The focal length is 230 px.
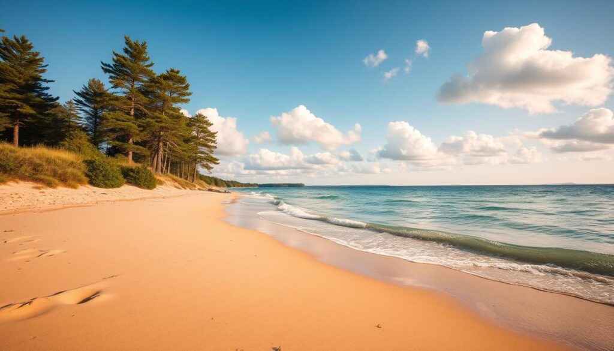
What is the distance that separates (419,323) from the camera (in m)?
2.75

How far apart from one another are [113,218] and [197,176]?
221ft

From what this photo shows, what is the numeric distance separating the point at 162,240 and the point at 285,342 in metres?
5.01

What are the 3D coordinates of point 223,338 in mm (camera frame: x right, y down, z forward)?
(-806, 1572, 2176)

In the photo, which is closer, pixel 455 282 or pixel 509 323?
pixel 509 323

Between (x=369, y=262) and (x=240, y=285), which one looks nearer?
(x=240, y=285)

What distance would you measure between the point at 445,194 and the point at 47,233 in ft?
161

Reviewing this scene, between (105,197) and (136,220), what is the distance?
9236mm

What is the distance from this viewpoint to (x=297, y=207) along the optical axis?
19.6 meters

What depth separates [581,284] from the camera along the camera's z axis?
4281mm

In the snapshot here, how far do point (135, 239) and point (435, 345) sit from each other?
659 centimetres

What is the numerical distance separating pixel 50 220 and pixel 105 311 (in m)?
7.67

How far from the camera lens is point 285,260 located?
5.02 metres

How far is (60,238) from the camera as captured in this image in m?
5.35

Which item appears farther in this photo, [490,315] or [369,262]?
[369,262]

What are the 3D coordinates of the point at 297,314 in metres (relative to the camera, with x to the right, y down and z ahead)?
(-0.11, 1.68, 2.72)

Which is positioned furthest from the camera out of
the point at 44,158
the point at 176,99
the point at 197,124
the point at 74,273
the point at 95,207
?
the point at 197,124

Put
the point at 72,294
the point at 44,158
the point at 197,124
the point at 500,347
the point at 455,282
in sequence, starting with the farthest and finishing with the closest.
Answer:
the point at 197,124 → the point at 44,158 → the point at 455,282 → the point at 72,294 → the point at 500,347

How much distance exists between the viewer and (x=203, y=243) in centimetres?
579

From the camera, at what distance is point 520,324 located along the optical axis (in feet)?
9.33

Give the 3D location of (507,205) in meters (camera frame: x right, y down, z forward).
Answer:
(17.98, 2.69, 20.23)

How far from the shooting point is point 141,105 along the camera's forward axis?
2773cm

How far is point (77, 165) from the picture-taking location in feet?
51.5
